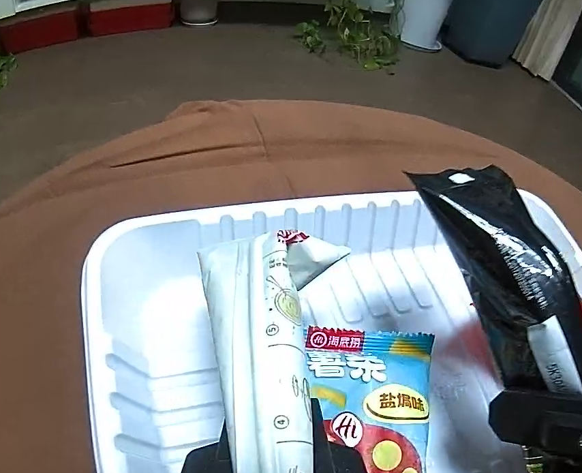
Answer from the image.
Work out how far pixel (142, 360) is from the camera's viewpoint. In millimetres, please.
Looks like 167 mm.
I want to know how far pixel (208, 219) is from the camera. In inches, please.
Looks like 7.9 in.
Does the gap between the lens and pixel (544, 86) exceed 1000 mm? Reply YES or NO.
YES.
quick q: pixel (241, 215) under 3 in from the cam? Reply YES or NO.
NO.
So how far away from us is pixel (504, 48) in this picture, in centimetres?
181.5 cm from the camera.
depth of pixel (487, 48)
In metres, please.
Maybe 1.803 m.
